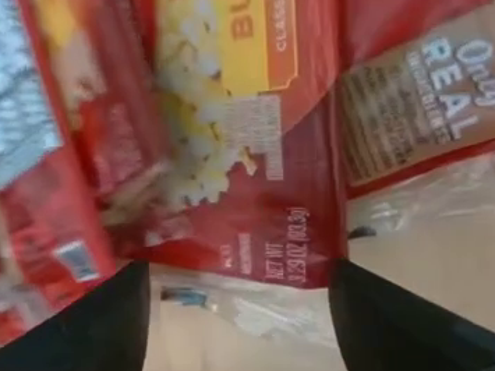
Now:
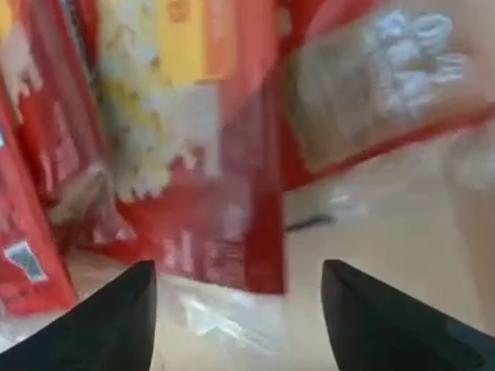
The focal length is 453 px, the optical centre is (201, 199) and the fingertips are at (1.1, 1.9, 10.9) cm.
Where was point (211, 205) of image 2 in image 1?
[271, 210]
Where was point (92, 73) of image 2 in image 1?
[151, 83]
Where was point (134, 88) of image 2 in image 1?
[192, 100]
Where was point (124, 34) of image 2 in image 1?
[184, 49]
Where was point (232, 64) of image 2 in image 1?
[294, 77]
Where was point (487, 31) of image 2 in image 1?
out of view
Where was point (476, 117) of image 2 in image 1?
out of view
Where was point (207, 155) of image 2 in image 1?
[267, 162]
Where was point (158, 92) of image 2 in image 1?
[217, 103]
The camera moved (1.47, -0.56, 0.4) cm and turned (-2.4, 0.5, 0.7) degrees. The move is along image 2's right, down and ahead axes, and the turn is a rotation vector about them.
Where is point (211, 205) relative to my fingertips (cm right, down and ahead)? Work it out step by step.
In image 1: (271, 210)
Lens distortion: small
Without the rotation = (271, 210) rotated by (2.4, -0.5, -0.7) degrees = (267, 190)
Shift in x = 267 - 211 = 56 px
Pixels from centre = 267 - 201 = 66 px
Depth = (focal length × move right - pixels from centre × move ahead) / shift = (453 × 1.47 - 66 × 0.4) / 56 = (665.91 - 26.4) / 56 = 639.51 / 56 = 11.4 cm
Right of the camera = (x - centre x) × depth / focal length = (211 - 201) × 11.4 / 453 = 0.3 cm
Down from the camera = (y - centre y) × depth / focal length = (205 - 199) × 11.4 / 453 = 0.2 cm
Offset = (right, down, depth) - fingertips = (0.3, 0.2, 11.4) - (1.1, 1.9, 10.9) = (-0.8, -1.7, 0.5) cm
Between the fingers? maybe
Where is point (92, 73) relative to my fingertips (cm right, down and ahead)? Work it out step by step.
In image 1: (151, 83)
Lens distortion: small
Without the rotation = (151, 83) rotated by (2.4, -0.5, -0.7) degrees = (145, 63)
Shift in x = 145 - 92 = 53 px
Pixels from centre = 145 - 201 = -56 px
Depth = (focal length × move right - pixels from centre × move ahead) / shift = (453 × 1.47 - (-56) × 0.4) / 53 = (665.91 - (-22.4)) / 53 = 688.31 / 53 = 13.0 cm
Right of the camera = (x - centre x) × depth / focal length = (92 - 201) × 13.0 / 453 = -3.1 cm
Down from the camera = (y - centre y) × depth / focal length = (73 - 199) × 13.0 / 453 = -3.6 cm
Offset = (right, down, depth) - fingertips = (-3.1, -3.6, 13.0) - (1.1, 1.9, 10.9) = (-4.2, -5.5, 2.1) cm
Between the fingers? no
